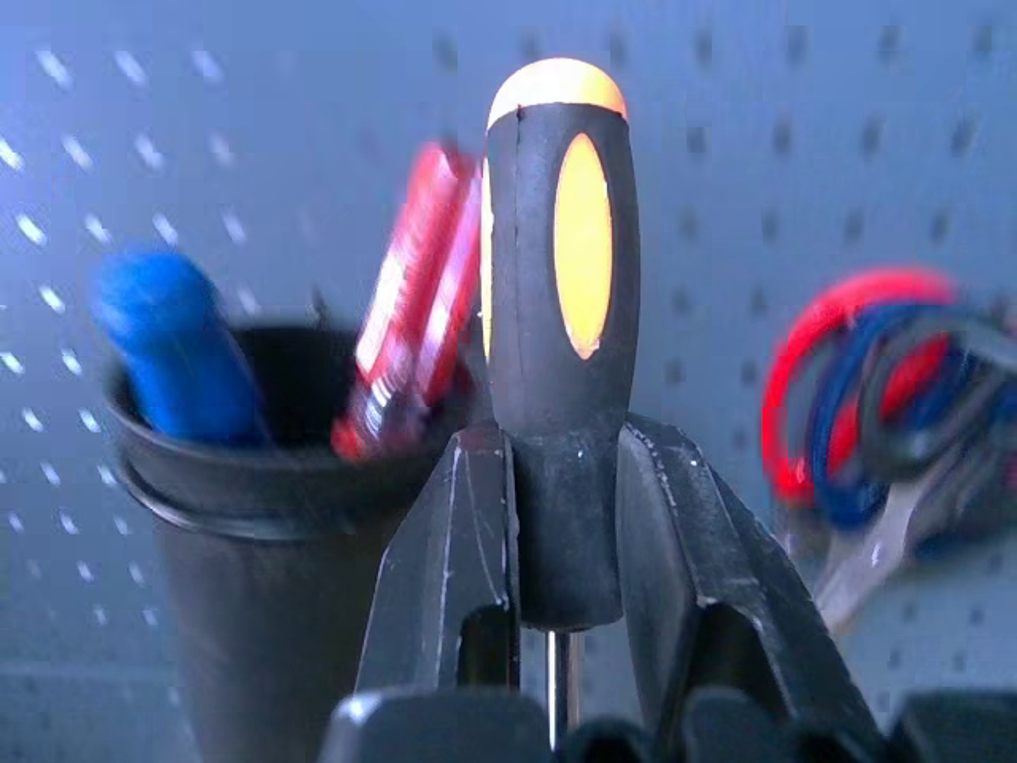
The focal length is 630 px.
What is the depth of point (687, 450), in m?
0.08
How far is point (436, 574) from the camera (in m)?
0.07
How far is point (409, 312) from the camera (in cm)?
15.4
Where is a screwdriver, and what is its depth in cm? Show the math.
Pixel: (560, 215)
Endpoints: (493, 402), (628, 402)
Size in the image = 628 − 493 = 135 px
Actual size ≈ 2.0 cm
Distance = focal length × actual size ÷ size in the image = 630 × 2.0 ÷ 135 = 9.3 cm
